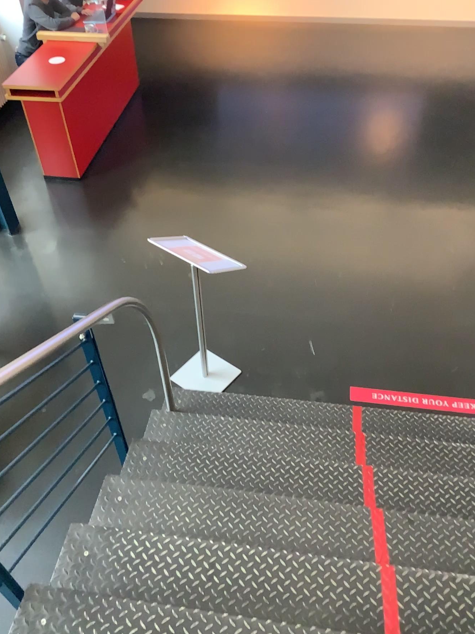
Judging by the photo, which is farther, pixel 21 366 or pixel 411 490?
pixel 411 490

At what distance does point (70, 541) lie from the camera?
2079 mm

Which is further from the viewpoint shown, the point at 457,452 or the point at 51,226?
the point at 51,226

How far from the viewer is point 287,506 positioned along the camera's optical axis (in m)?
2.35

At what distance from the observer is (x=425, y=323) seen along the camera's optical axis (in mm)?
3924

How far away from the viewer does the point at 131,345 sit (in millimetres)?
3808

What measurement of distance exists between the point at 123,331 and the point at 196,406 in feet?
2.85

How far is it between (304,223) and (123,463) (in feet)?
8.97

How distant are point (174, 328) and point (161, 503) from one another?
5.90 feet

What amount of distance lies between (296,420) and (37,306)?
213 centimetres

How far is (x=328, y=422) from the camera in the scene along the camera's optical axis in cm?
312

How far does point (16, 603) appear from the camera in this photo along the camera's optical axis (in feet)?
5.89

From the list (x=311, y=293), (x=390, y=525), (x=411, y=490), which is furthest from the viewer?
(x=311, y=293)

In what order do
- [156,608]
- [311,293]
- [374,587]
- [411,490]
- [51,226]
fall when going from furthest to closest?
[51,226] > [311,293] > [411,490] > [374,587] > [156,608]

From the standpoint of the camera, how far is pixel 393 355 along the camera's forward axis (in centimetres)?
375

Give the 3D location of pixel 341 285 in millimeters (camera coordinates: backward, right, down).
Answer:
(-4217, 770, -232)

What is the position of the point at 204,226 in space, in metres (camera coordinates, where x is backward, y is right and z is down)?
(-4.68, -0.27, -0.74)

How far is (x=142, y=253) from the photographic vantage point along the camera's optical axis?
452 cm

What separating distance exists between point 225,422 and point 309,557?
1088mm

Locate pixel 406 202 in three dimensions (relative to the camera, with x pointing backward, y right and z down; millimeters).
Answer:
(-4935, 1465, -996)

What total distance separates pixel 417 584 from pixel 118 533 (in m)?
1.08

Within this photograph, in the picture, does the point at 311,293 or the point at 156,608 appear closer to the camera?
the point at 156,608

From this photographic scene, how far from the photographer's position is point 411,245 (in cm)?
452
